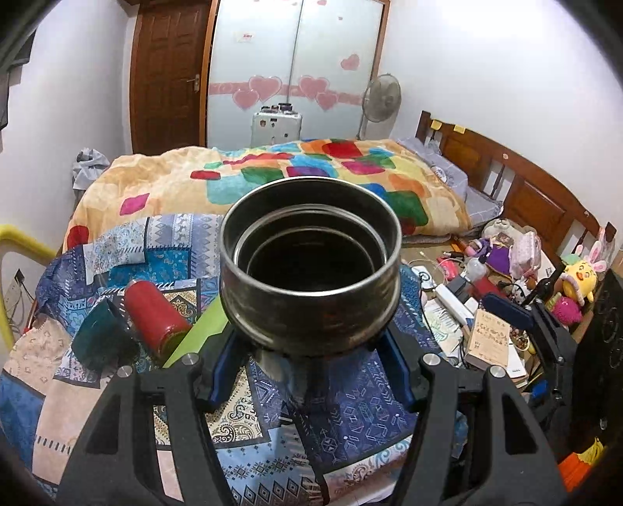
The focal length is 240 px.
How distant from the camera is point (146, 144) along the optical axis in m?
2.012

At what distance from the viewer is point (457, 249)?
90.0 centimetres

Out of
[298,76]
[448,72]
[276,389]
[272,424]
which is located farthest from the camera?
[298,76]

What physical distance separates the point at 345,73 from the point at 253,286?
2372mm

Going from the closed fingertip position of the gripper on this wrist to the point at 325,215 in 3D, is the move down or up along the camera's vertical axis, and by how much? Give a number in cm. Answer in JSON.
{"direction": "up", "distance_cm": 5.2}

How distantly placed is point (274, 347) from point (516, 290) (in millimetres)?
998

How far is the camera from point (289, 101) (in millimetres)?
1800

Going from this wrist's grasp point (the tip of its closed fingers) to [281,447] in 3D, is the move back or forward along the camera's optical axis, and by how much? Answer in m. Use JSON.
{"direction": "forward", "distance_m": 0.053}

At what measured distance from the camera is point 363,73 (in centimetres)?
178.1

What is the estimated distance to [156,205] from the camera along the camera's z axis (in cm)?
49.7

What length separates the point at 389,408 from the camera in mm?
229

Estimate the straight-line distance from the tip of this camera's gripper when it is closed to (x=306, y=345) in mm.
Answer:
58

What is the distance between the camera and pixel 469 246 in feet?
2.924

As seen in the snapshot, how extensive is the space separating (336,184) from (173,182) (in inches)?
25.19

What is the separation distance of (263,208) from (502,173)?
4.714 ft

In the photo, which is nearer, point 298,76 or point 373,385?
point 373,385

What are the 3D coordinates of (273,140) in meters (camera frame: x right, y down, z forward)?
(-0.285, -0.821, 1.634)

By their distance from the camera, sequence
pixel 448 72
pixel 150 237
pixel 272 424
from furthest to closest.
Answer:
pixel 448 72, pixel 150 237, pixel 272 424

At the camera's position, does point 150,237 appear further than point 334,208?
Yes

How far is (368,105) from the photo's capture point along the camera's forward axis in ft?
4.935

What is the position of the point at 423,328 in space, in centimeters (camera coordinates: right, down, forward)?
(17.4, 12.2, 33.2)

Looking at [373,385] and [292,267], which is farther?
[373,385]

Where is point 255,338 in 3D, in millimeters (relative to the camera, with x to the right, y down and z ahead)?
(-19, 30, 76)

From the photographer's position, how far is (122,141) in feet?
5.910

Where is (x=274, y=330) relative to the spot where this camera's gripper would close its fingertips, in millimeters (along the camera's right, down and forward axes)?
(-12, -9, -57)

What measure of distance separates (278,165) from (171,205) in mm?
425

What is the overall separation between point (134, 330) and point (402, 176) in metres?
1.022
